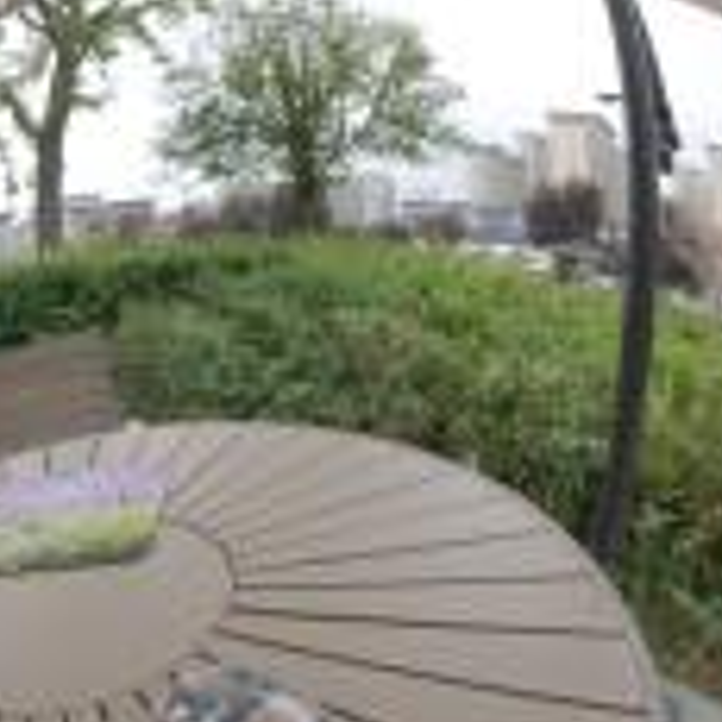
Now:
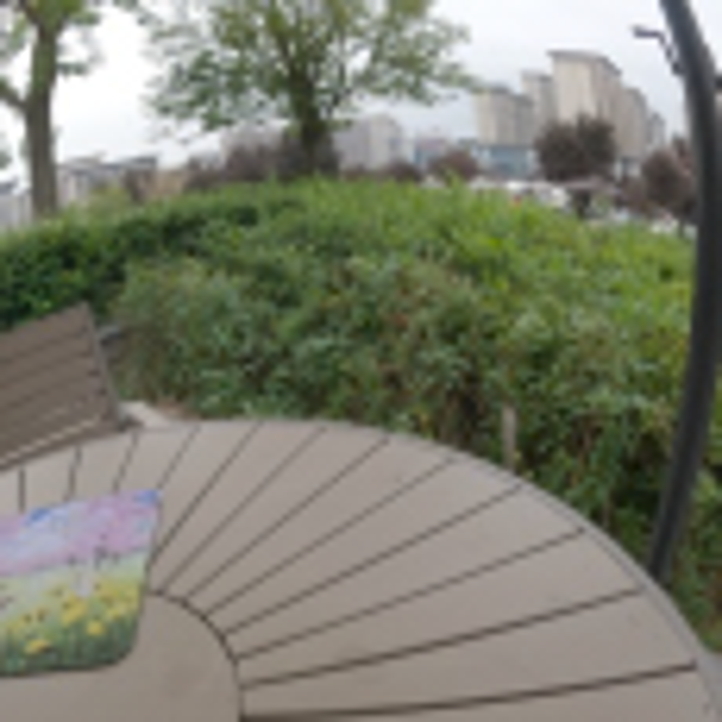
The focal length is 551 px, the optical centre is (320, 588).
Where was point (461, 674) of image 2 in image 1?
[403, 570]
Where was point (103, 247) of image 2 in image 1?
[102, 285]
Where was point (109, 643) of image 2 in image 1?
[132, 549]
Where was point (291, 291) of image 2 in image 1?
[278, 340]
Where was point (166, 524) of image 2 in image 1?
[177, 481]
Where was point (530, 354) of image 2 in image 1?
[494, 403]
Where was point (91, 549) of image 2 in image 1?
[114, 496]
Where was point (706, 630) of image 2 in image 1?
[655, 656]
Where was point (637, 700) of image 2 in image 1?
[541, 591]
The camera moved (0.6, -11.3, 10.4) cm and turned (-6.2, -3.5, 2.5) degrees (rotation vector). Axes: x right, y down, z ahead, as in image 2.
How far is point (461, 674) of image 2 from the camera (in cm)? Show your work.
Same point in image 1: (403, 570)
Lens distortion: small
Corrected for the turn = (403, 570) rotated by (6.2, 3.5, -2.5) degrees = (437, 505)
Disparity in y = 505 - 674 = -169 px
Pixels from centre = 505 - 588 = -83 px
Depth = (focal length × move down - pixels from centre × move ahead) / disparity = (551 × (-11.3) - (-83) × 10.4) / (-169) = (-6226.3 - (-863.2)) / (-169) = -5363.1 / (-169) = 31.7 cm
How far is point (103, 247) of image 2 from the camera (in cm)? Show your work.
Same point in image 1: (102, 285)
Lens distortion: too large to triangulate
Depth by eye ≈ 292.7 cm
